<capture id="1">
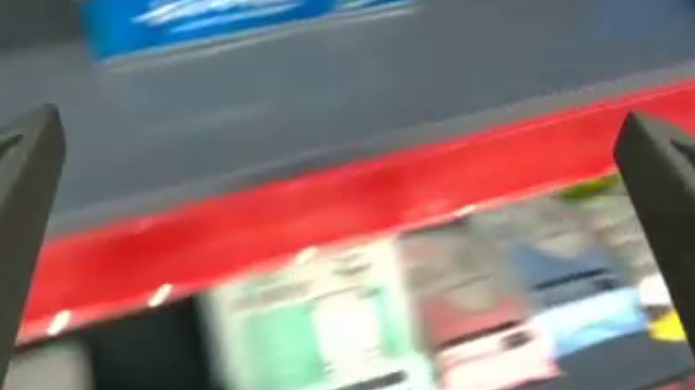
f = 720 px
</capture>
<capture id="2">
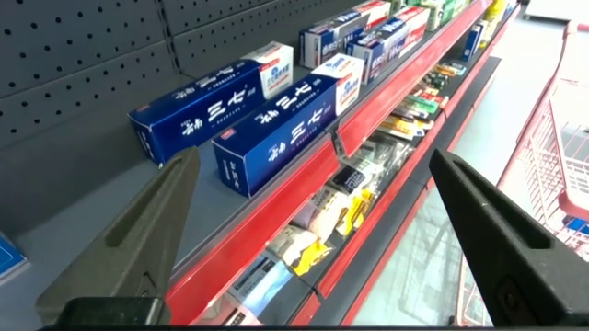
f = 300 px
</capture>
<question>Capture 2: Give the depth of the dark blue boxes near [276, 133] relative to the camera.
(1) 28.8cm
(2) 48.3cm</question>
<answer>(1) 28.8cm</answer>
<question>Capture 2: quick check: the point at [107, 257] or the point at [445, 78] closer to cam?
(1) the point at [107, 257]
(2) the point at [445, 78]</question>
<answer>(1) the point at [107, 257]</answer>
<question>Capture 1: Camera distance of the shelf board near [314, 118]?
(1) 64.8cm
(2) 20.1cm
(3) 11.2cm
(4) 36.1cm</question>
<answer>(4) 36.1cm</answer>
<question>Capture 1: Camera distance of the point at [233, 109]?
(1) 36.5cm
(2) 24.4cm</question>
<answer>(1) 36.5cm</answer>
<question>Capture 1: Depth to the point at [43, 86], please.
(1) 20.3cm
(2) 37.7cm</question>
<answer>(2) 37.7cm</answer>
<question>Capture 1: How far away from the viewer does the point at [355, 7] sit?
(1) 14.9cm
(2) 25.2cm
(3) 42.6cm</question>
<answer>(3) 42.6cm</answer>
